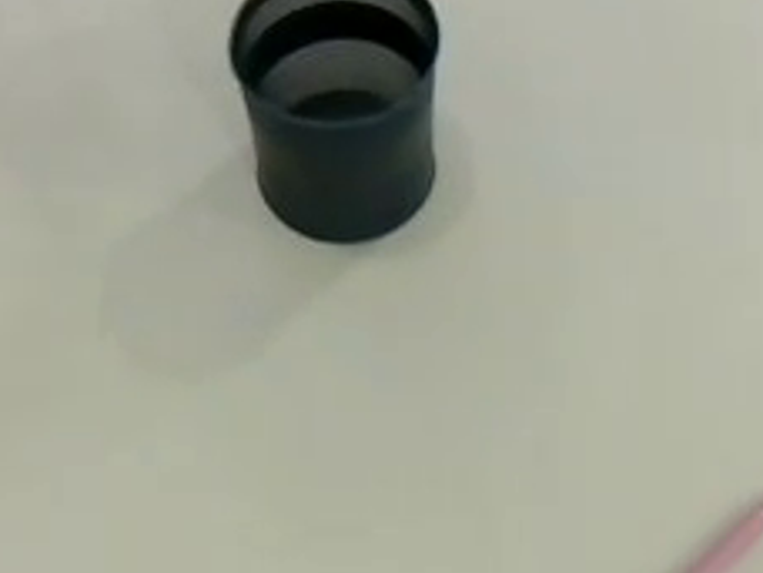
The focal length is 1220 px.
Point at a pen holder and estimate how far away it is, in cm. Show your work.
Pixel: (336, 35)
Edge pixels: (245, 100), (430, 100)
Span in pixels = 430 − 245 = 185 px
Physical span ≈ 7.1 cm
Distance from the camera = focal length × physical span / span in pixels = 1220 × 7.1 / 185 = 46.8 cm
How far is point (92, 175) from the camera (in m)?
0.561
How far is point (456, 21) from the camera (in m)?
0.581
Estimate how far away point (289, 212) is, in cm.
52.6
